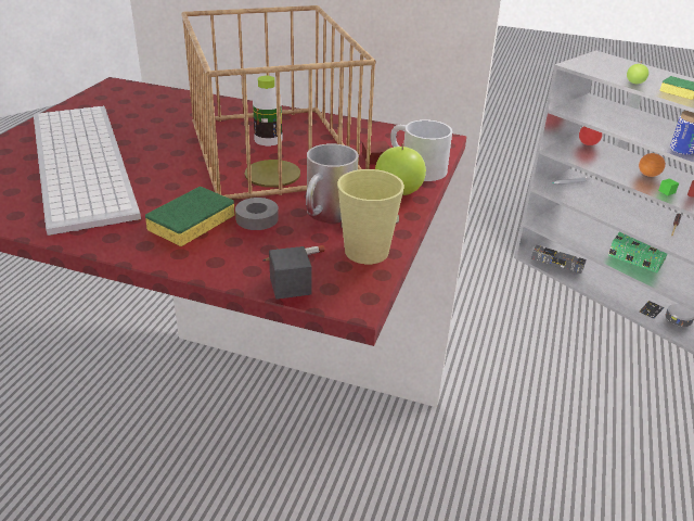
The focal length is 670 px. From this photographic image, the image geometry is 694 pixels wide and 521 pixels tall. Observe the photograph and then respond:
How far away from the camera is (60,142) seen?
117.0 cm

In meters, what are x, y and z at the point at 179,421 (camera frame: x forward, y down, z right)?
(1.818, 0.435, -0.453)

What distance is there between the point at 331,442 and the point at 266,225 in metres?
0.953

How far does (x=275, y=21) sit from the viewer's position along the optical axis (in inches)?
56.46

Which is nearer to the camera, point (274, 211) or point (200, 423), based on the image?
point (274, 211)

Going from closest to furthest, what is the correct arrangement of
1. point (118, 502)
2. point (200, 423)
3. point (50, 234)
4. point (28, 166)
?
point (50, 234) < point (28, 166) < point (118, 502) < point (200, 423)

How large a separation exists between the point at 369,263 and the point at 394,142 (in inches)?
13.09

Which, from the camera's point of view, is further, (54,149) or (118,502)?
(118,502)

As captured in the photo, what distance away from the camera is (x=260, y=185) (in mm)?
1099

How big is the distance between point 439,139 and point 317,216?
9.76 inches

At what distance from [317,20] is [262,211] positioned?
0.445 meters

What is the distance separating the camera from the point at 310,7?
1.239 m

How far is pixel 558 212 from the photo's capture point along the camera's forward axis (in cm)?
250.5

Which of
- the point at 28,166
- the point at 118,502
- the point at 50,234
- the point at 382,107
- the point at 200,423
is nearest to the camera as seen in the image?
the point at 50,234

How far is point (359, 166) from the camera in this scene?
1149 mm

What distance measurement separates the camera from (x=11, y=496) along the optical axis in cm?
161.1

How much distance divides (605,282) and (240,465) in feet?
4.732

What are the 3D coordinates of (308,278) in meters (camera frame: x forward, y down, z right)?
(0.849, 0.023, -0.049)

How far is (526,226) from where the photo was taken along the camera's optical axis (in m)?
2.423

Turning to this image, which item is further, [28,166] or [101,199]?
[28,166]

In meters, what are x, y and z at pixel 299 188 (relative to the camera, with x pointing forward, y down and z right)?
(1.081, -0.116, -0.076)

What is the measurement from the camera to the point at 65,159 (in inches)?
44.09

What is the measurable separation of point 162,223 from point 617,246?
1737 mm
